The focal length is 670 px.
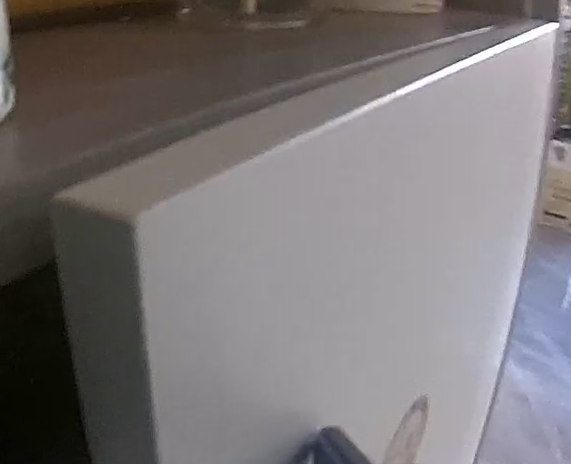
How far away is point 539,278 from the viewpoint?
7.100 feet

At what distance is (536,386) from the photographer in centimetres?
162.5

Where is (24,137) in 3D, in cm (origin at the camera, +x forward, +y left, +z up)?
(11.8, 4.9, 1.9)

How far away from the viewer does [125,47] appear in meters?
0.201

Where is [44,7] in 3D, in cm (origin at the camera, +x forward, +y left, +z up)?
(27.3, 10.6, 10.4)

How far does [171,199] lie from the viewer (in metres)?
0.085

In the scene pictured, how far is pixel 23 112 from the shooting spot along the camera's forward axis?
13.4 centimetres

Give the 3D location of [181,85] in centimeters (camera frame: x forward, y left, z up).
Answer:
(14.7, 2.3, 3.3)

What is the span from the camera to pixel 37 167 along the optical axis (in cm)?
10.3

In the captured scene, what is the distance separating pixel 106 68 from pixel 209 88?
0.044 meters

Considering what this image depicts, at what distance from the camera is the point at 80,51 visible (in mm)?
203

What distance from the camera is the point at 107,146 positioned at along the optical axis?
0.109 meters

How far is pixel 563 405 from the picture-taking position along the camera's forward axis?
154.7 cm
